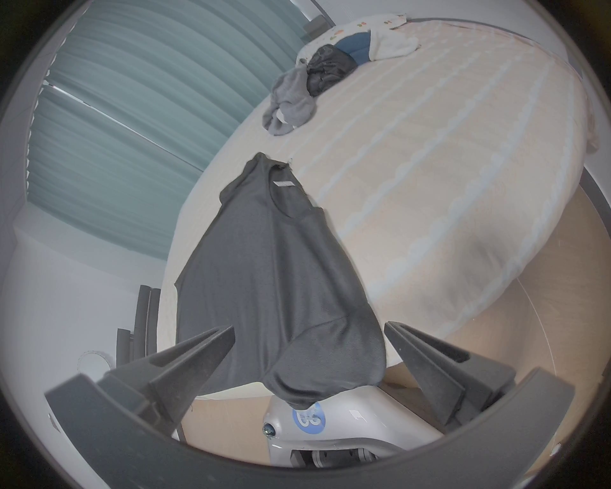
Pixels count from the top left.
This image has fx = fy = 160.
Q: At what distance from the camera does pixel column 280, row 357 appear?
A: From the viewpoint of this photo, pixel column 280, row 357 is 18.1 centimetres away.
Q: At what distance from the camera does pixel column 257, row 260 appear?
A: From the viewpoint of this photo, pixel column 257, row 260 is 27.0 centimetres away.
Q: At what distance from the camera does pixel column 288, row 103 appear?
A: From the viewpoint of this photo, pixel column 288, row 103 is 33.7 centimetres away.
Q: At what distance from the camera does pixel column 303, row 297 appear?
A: From the viewpoint of this photo, pixel column 303, row 297 is 19.0 centimetres away.
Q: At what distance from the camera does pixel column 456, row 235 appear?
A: From the viewpoint of this photo, pixel column 456, row 235 is 11.7 centimetres away.
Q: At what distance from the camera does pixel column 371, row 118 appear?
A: From the viewpoint of this photo, pixel column 371, row 118 is 22.6 centimetres away.
